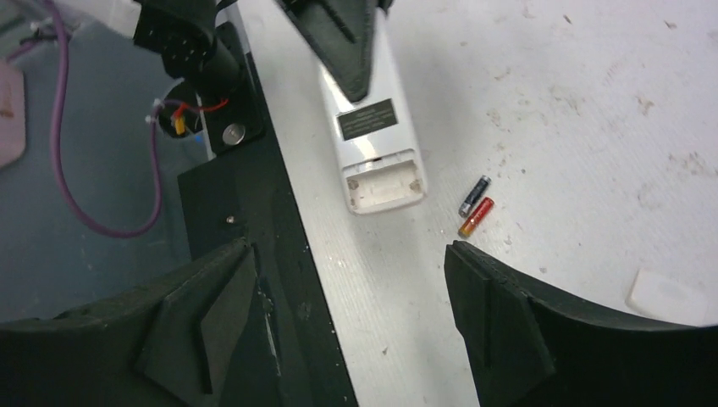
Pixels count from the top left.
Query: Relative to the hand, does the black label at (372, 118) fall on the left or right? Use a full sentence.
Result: Measured against the claw, the black label at (372, 118) lies right.
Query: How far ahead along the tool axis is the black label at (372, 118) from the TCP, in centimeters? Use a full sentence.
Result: Along the gripper's pointing direction, the black label at (372, 118) lies ahead of the fingertips by 10.9 centimeters.
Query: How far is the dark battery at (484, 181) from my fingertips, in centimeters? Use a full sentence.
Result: The separation between the fingertips and the dark battery at (484, 181) measures 23.8 centimeters.
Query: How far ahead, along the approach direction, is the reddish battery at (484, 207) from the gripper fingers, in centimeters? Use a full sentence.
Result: Moving straight along its axis, the tool tip reaches the level of the reddish battery at (484, 207) after 13.3 centimeters.
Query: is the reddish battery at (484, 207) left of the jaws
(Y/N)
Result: N
